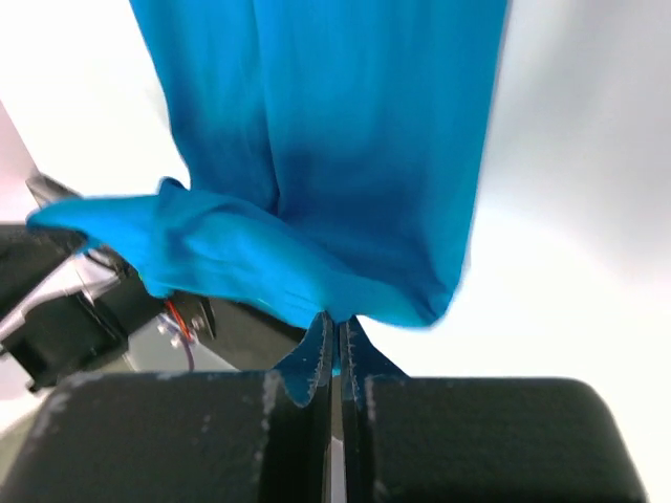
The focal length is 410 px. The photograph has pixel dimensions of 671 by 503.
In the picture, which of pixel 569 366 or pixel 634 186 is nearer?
pixel 634 186

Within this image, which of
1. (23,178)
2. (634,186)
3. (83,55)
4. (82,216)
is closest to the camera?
(634,186)

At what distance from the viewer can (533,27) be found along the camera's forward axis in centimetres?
15.8

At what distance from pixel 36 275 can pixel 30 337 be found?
8.27 inches

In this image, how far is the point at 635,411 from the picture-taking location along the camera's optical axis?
23.1 centimetres

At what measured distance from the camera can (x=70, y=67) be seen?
1.226 feet

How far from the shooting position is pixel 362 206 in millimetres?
243

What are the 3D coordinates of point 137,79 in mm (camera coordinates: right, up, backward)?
(-165, 141, -329)

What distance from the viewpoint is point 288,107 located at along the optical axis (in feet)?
0.796

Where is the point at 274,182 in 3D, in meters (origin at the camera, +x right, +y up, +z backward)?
(-0.047, 0.048, -0.275)

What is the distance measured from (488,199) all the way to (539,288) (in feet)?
0.185

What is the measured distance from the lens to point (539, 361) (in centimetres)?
25.1

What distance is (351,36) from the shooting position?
197 millimetres

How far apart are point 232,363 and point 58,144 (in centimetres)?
33.1

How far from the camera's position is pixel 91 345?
1.338 feet

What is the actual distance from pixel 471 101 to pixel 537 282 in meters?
0.100

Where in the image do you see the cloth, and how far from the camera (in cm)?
(336, 157), 24.4 cm
